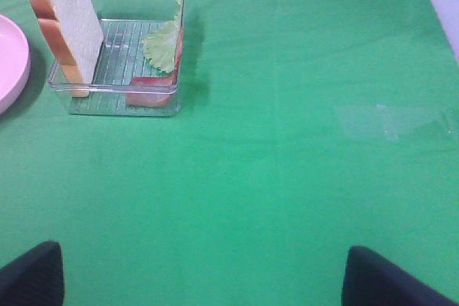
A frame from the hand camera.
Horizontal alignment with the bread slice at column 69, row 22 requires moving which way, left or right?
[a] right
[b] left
[b] left
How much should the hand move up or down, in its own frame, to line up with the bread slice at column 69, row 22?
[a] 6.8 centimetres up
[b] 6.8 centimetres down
[a] 6.8 centimetres up
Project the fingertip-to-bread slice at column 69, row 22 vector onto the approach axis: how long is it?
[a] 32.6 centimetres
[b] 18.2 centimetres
[a] 32.6 centimetres
